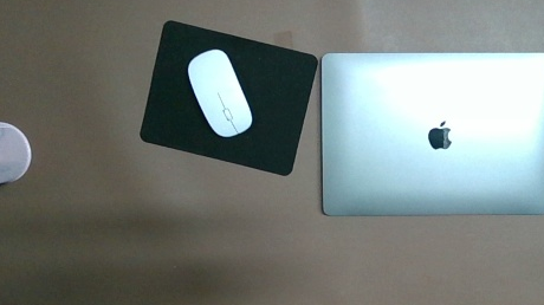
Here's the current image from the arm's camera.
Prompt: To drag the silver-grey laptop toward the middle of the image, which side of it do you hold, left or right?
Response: Left.

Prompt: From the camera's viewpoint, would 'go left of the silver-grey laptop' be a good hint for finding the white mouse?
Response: Yes.

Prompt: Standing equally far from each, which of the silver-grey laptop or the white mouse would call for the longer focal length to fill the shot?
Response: The white mouse.

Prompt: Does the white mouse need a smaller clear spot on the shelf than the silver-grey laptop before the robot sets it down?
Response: Yes.

